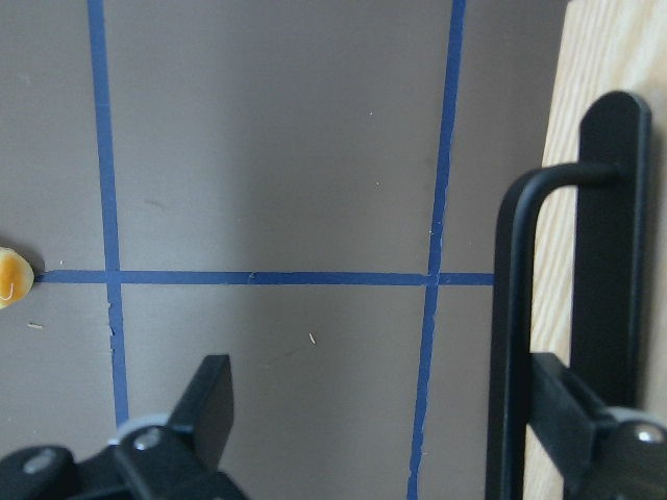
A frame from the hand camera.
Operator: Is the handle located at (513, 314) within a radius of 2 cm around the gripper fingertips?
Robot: No.
